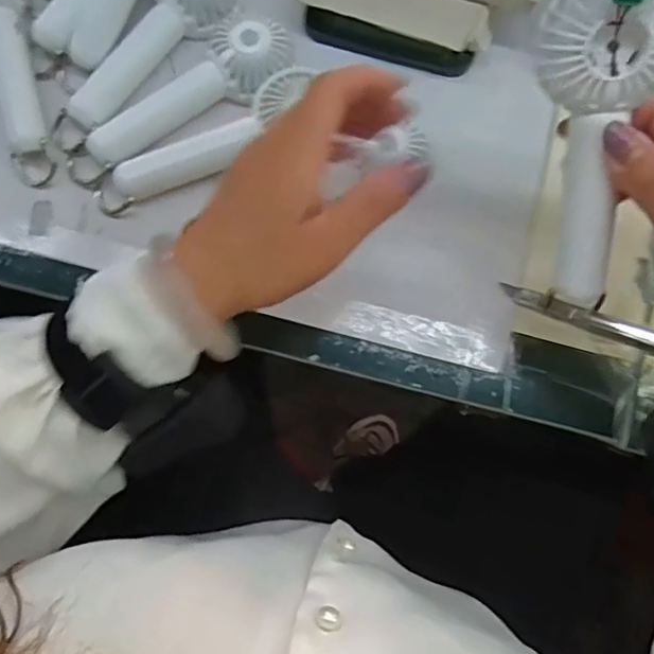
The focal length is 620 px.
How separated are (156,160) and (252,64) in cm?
8.6

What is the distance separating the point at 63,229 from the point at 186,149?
3.71 inches

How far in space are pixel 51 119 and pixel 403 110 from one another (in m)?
0.230

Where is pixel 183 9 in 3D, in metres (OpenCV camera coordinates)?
(-0.093, -0.206, 0.392)

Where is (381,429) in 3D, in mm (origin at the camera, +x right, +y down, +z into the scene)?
(79, 150, 926)

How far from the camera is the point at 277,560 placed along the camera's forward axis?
0.916 ft

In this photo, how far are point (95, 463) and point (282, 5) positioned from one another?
0.331 meters

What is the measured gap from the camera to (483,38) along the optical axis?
1.304ft

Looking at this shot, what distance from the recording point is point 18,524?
30.6cm

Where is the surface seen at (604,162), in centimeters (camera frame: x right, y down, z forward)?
(12.4, -7.4, 28.0)

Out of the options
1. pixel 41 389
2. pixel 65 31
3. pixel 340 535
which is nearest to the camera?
pixel 41 389

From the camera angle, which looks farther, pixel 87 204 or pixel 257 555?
pixel 87 204

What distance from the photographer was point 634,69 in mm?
259

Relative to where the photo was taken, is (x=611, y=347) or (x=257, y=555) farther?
(x=611, y=347)

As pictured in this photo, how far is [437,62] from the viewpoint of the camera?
41.8cm

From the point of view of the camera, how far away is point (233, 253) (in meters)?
0.275

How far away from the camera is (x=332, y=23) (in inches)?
16.47

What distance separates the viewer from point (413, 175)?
272 mm

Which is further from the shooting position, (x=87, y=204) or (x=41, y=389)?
(x=87, y=204)

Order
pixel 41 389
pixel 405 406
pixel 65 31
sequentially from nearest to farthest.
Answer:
pixel 41 389, pixel 65 31, pixel 405 406

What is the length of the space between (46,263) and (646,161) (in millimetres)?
340

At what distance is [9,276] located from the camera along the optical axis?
1.252ft

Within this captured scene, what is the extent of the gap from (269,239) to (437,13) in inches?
8.60
